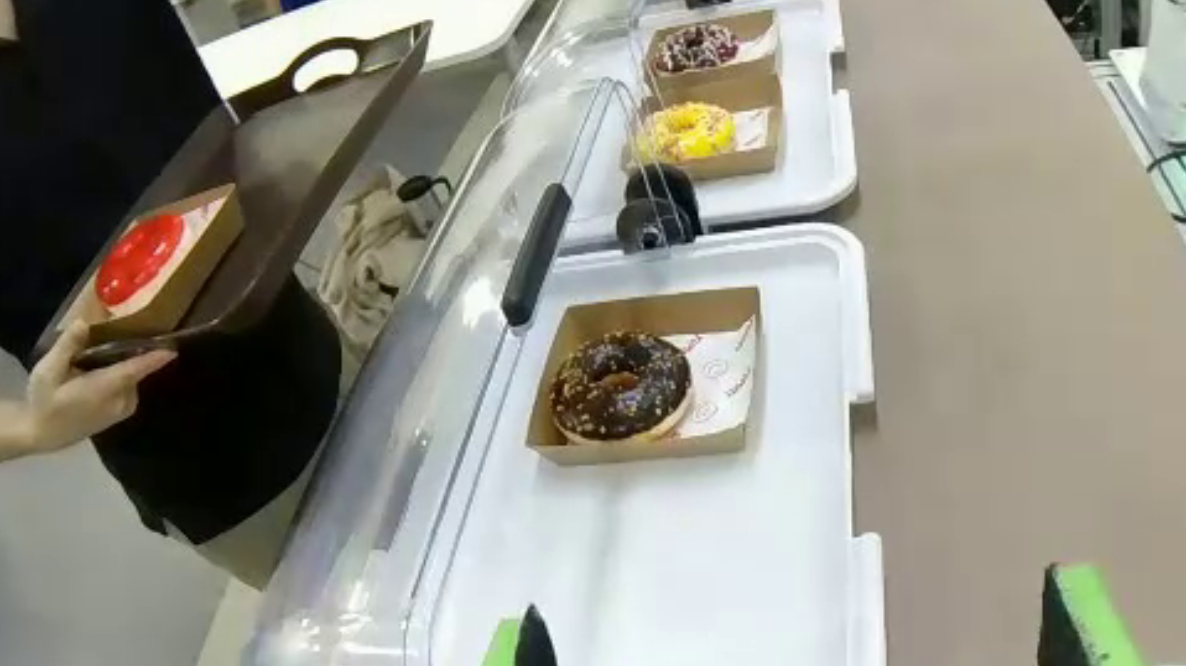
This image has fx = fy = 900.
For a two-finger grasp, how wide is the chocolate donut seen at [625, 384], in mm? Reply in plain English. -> About 91 millimeters across.
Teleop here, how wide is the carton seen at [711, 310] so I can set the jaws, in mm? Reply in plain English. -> 146 millimeters wide.
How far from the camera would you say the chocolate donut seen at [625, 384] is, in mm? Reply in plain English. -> Close to 573 millimeters.
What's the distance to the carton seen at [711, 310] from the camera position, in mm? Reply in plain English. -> Its depth is about 621 millimeters.
